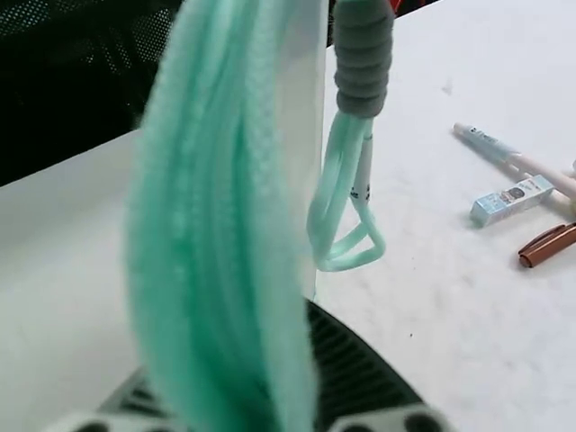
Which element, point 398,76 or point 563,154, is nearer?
point 563,154

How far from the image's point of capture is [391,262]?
29.4 centimetres

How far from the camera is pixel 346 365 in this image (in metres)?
0.13

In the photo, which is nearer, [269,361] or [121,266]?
[269,361]

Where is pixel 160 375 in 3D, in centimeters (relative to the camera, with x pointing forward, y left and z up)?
(11.4, 3.6, -4.5)

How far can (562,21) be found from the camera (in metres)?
0.49

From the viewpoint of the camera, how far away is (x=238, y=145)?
119 mm

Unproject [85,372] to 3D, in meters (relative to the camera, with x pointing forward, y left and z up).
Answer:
(0.268, 0.134, -0.103)

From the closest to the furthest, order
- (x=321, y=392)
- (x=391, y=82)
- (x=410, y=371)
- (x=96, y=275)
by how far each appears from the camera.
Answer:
(x=321, y=392), (x=410, y=371), (x=96, y=275), (x=391, y=82)

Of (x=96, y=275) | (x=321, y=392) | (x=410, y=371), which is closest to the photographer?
(x=321, y=392)

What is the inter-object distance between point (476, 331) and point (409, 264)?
6.1 centimetres

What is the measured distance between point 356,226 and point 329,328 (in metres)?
0.18

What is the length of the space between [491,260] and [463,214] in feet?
0.15

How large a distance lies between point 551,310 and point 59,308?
33.8cm

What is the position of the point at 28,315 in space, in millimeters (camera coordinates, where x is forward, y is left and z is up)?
(303, 195, -74)

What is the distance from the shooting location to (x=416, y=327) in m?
0.26

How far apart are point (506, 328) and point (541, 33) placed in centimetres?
40.4

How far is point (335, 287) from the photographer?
286 millimetres

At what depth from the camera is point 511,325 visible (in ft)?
0.82

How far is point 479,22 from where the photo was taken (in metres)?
0.53

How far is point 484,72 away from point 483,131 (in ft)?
0.35

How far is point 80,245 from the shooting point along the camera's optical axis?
34.2 cm
